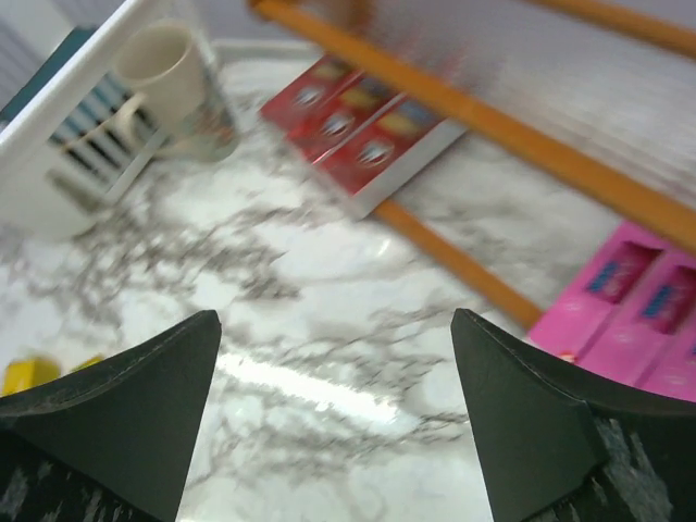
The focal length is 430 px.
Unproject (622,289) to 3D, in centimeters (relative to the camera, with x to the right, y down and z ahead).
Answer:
(20.2, 2.0, 31.5)

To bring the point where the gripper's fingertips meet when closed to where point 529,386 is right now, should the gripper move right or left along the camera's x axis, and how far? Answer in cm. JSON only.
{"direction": "right", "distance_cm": 4.2}

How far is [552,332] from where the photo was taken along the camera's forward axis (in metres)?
0.309

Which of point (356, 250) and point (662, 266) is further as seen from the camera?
point (356, 250)

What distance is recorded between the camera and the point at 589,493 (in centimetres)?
6.6

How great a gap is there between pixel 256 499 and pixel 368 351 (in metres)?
0.156

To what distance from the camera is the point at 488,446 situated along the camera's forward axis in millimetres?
112

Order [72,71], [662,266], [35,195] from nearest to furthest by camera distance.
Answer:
[662,266]
[72,71]
[35,195]

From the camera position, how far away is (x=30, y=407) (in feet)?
0.231

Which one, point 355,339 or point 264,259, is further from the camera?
point 264,259

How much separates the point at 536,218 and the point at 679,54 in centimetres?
16.8

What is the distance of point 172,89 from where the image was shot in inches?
16.87

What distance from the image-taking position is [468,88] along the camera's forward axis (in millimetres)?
418

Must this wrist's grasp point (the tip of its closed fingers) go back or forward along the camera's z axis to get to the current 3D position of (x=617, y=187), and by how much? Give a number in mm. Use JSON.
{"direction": "forward", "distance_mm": 91}

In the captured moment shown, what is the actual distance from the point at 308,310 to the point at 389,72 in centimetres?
22.8

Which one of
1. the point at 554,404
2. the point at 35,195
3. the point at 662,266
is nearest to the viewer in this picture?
the point at 554,404

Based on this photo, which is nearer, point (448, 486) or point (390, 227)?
point (448, 486)

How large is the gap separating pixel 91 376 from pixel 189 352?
0.035 metres

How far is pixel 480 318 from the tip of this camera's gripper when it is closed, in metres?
0.049

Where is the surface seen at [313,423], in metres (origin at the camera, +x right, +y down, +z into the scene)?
(-0.033, 0.141, 0.375)

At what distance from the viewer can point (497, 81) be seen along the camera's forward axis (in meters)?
0.425

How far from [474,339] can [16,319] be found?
0.573m

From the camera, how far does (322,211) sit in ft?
1.546

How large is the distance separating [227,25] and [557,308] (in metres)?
0.597

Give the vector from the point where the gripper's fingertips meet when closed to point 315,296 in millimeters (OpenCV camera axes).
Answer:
(-29, 13, 280)

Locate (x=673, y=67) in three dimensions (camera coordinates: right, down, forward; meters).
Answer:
(0.209, -0.127, 0.274)

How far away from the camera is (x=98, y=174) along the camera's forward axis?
1.627 ft
